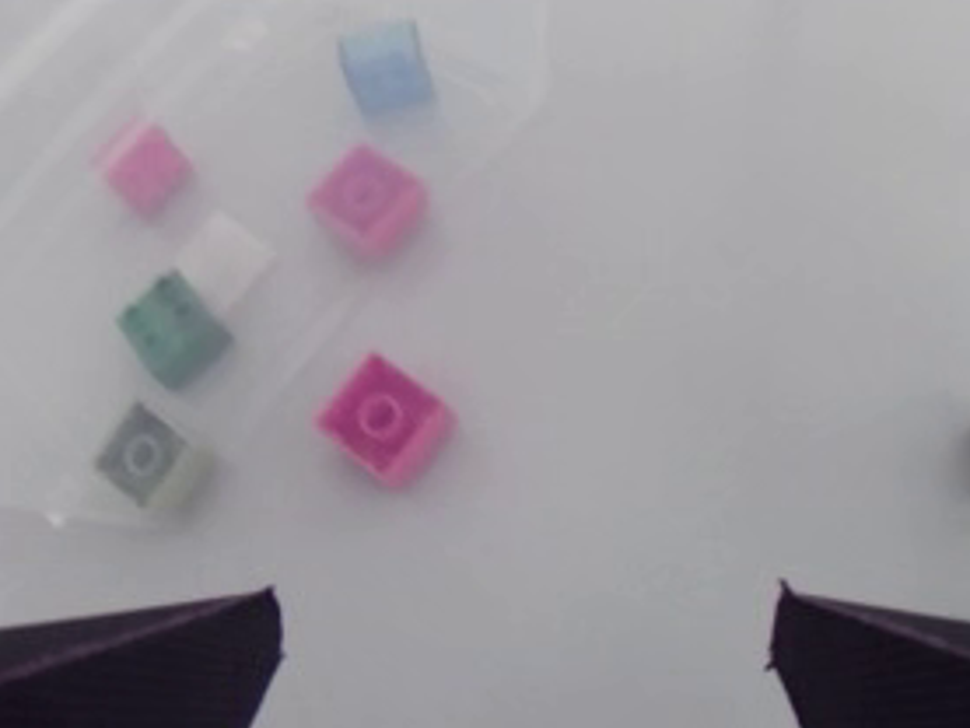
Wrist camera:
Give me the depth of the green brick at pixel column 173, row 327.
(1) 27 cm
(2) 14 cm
1
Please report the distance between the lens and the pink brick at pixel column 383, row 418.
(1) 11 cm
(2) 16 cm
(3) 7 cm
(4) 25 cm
4
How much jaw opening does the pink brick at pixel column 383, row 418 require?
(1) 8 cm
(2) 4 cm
2
